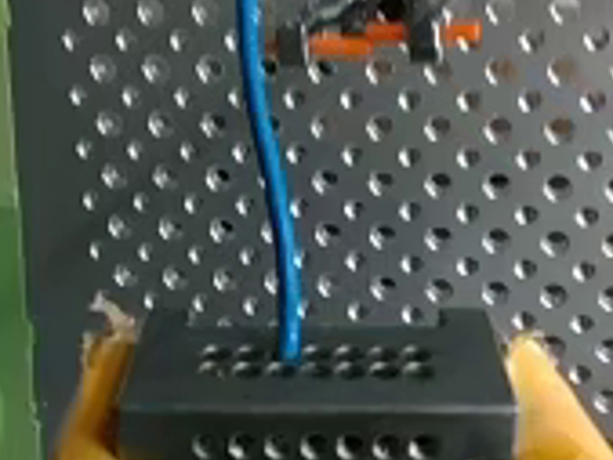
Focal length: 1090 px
As far as I can tell, pixel (306,447) is 111 mm from the camera.
Between pixel (567,1) and pixel (12,447), the one more in the foreground is pixel (567,1).
Of pixel (168,360) and pixel (38,244), the more remote from the camera is pixel (38,244).
Pixel (603,425) has a depth from the camera of 401 mm.
